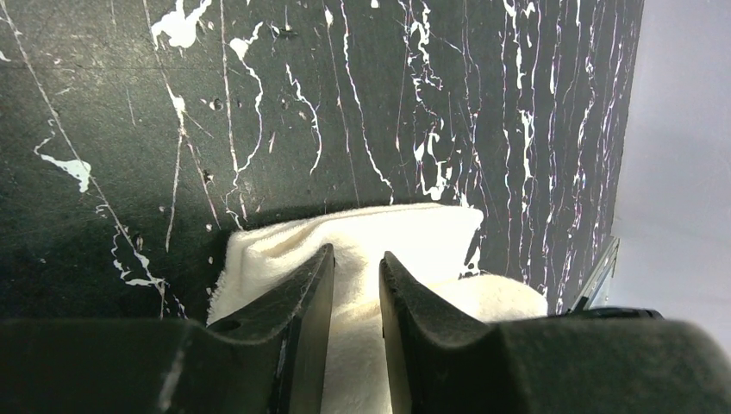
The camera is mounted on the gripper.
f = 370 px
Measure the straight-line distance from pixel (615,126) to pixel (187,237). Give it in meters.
0.604 m.
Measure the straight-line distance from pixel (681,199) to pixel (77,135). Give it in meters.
0.795 m.
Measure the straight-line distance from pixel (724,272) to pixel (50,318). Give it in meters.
0.868 m.
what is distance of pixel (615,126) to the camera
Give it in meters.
0.528 m.
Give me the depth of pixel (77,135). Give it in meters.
0.090 m.
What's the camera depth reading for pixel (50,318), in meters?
0.093 m.
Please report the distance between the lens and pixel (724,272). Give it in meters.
0.615 m.
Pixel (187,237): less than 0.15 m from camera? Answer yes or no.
Yes.
